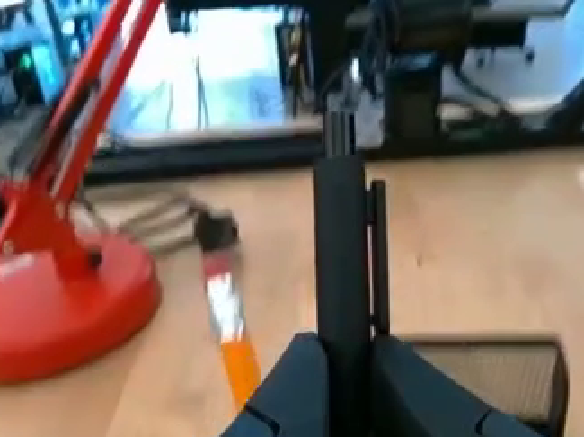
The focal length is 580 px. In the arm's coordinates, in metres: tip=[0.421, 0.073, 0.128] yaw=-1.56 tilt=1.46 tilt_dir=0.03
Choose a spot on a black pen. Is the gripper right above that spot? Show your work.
Black pen: at (338, 231)
Going straight down, the gripper lands at: (347, 355)
Error right in the image: about 0.000 m
Error up in the image: about 0.001 m
Image right, in the arm's axes = (cos(yaw), sin(yaw)) = (cos(-1.56), sin(-1.56)) = (0.011, -1.000)
Image up, in the arm's axes = (-sin(yaw), cos(yaw)) = (1.000, 0.011)
Move = error right * image right + error up * image up = 0.000 * (0.011, -1.000) + 0.001 * (1.000, 0.011) = (0.001, 0.000) m
Target = tip + move = (0.421, 0.073) + (0.001, 0.000) = (0.422, 0.073) m
Length of the move = sqrt(0.001^2 + 0.000^2) = 0.001 m
Lined up (within 0.02 m)? 0.001 < 0.02, so yes
